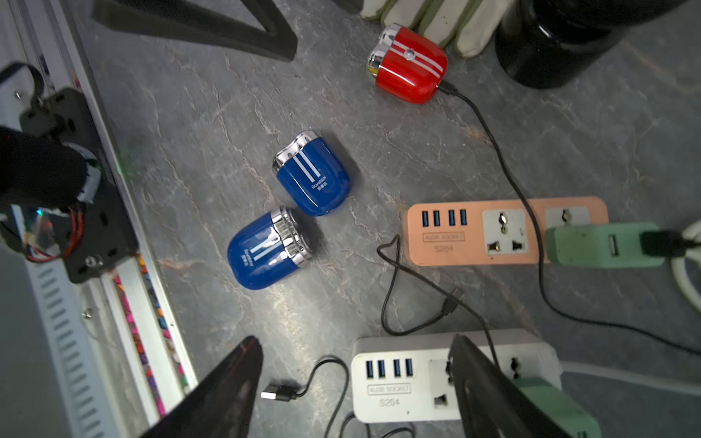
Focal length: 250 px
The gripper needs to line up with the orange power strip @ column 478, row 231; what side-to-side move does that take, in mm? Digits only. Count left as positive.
-103
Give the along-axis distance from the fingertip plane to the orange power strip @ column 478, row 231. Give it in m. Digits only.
0.114
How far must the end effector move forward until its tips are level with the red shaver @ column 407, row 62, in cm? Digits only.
19.5
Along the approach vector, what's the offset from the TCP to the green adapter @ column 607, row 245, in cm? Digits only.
6.8
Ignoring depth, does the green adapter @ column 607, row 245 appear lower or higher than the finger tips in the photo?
Higher
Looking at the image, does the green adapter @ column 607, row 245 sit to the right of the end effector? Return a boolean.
True
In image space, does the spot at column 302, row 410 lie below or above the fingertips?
Below
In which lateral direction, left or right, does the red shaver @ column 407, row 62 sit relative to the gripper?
right
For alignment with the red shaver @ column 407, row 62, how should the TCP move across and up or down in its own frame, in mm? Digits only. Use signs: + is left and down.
(-48, -102)
